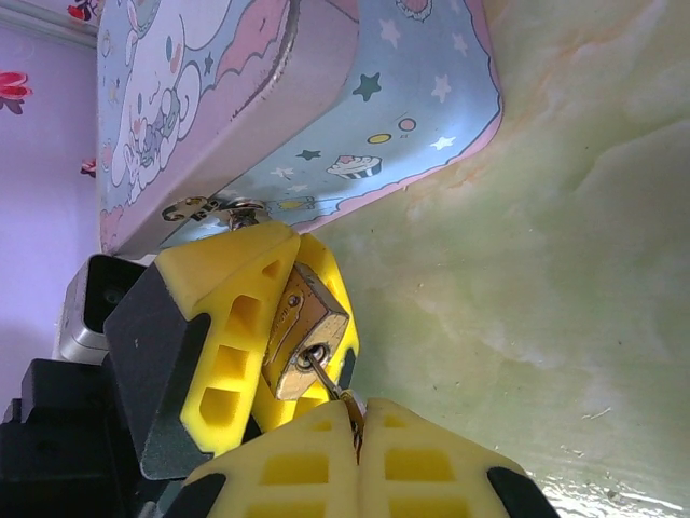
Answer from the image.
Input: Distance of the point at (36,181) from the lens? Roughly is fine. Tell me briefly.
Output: The camera is 651 millimeters from the point at (36,181).
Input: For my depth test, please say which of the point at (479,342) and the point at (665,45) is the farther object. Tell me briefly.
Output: The point at (479,342) lies farther out.
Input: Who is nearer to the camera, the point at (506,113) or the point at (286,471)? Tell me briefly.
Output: The closer one is the point at (286,471).
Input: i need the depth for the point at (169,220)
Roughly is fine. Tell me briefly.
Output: It's roughly 149 millimeters from the lens.
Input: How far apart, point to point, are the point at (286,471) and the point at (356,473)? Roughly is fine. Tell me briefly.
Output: ~15 millimeters
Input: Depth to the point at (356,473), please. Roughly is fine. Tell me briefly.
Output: Around 63 millimeters.
